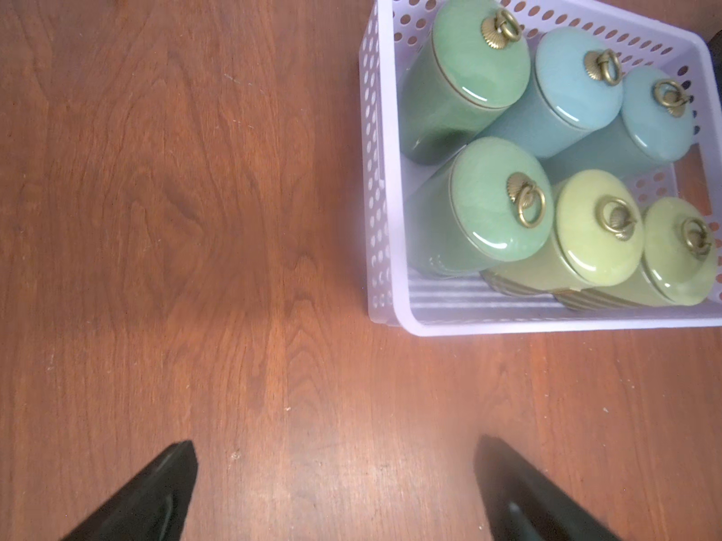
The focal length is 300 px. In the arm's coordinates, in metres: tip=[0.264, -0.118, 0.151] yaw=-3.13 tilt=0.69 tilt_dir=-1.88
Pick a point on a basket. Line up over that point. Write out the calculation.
Basket: pixel (433, 307)
Going straight down, the gripper lands at: (291, 381)
Offset right in the image ~ 0.123 m
Offset up in the image ~ 0.055 m
Image right, in the arm's axes = (cos(yaw), sin(yaw)) = (cos(-3.13), sin(-3.13)) = (-1.000, -0.012)
Image up, in the arm's axes = (-sin(yaw), cos(yaw)) = (0.012, -1.000)
Move = offset right * image right + offset up * image up = 0.123 * (-1.000, -0.012) + 0.055 * (0.012, -1.000) = (-0.122, -0.056) m
Target = tip + move = (0.264, -0.118) + (-0.122, -0.056) = (0.142, -0.174) m
Length of the move = sqrt((-0.122)**2 + (-0.056)**2) = 0.134 m
Lined up to begin with (within 0.02 m)? 0.134 >= 0.02, so no
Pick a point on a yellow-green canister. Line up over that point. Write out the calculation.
Yellow-green canister: pixel (590, 254)
Going straight down, the gripper lands at: (291, 381)
Offset right in the image ~ 0.188 m
Offset up in the image ~ 0.082 m
Image right, in the arm's axes = (cos(yaw), sin(yaw)) = (cos(-3.13), sin(-3.13)) = (-1.000, -0.012)
Image up, in the arm's axes = (-sin(yaw), cos(yaw)) = (0.012, -1.000)
Move = offset right * image right + offset up * image up = 0.188 * (-1.000, -0.012) + 0.082 * (0.012, -1.000) = (-0.187, -0.084) m
Target = tip + move = (0.264, -0.118) + (-0.187, -0.084) = (0.077, -0.202) m
Length of the move = sqrt((-0.187)**2 + (-0.084)**2) = 0.205 m
Lined up to begin with (within 0.02 m)? 0.205 >= 0.02, so no
